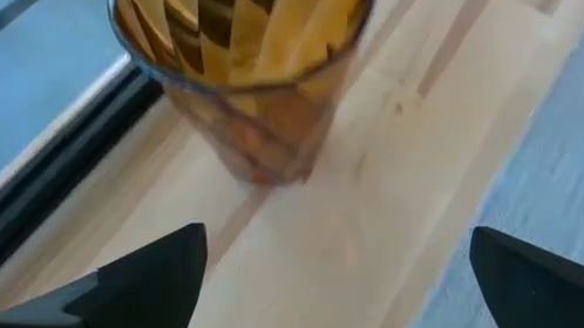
Q1. What's the distance from my viewpoint to the point at x=59, y=255, in cm?
A1. 22.3 cm

Q2. Guess how far the point at x=514, y=159 is from the lens. Report lengths in cm.
A2. 22.9 cm

Q3. Is the point at x=558, y=33 more remote from the camera than the point at x=348, y=262?
A3. yes

Q4. Am I right that the point at x=82, y=25 is closer to the camera than the point at x=415, y=143, or not?
A4. no

Q5. At what distance from the camera does the point at x=341, y=169 appear, in cm?
A5. 23.3 cm

Q6. Please give distance of the point at x=82, y=25 from the point at x=348, y=262. Report lengths in cm.
A6. 160.9 cm

Q7. Estimate the distance that separates the point at x=341, y=169 and the point at x=59, y=255. Report lengths in cm.
A7. 17.3 cm

Q8. How far apart, point to point, are the point at x=558, y=33 and the point at x=514, y=159, in cm?
A8. 11.3 cm

